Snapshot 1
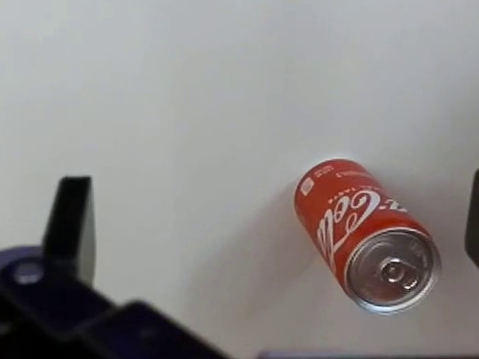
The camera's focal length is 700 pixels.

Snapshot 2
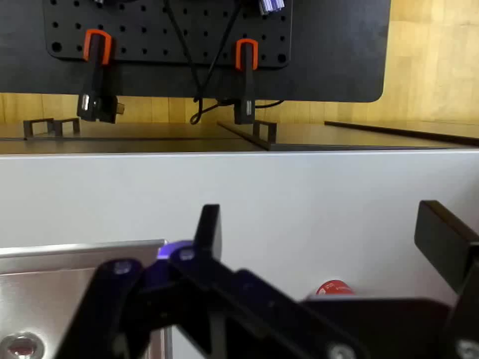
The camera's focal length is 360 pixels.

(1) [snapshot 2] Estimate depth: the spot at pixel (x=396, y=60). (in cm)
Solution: Around 137.9 cm
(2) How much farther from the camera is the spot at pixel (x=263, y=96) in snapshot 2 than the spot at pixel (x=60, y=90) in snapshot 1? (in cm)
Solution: 12.4 cm
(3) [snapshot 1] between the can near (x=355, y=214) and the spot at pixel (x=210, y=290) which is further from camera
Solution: The spot at pixel (x=210, y=290)
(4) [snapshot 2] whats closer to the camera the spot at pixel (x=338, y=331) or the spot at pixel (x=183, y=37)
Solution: The spot at pixel (x=338, y=331)
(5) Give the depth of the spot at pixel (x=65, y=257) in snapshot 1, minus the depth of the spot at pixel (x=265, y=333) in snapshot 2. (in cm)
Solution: 4.2 cm
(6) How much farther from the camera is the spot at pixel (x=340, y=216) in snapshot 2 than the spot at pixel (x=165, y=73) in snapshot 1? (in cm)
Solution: 8.2 cm
